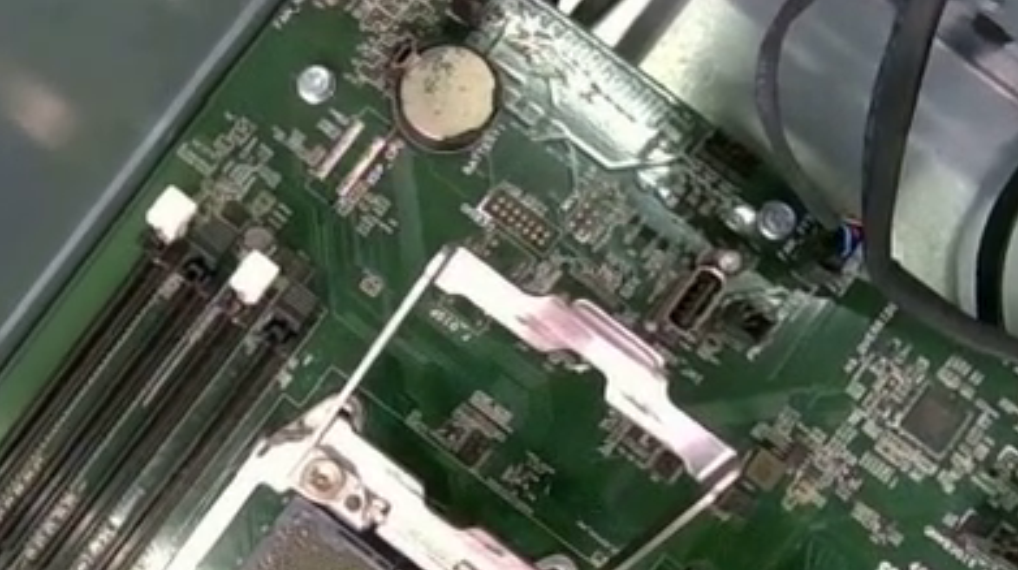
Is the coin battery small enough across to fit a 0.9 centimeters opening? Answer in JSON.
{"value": false}
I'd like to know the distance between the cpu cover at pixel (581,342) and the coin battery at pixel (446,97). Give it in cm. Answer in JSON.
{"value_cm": 5.8}
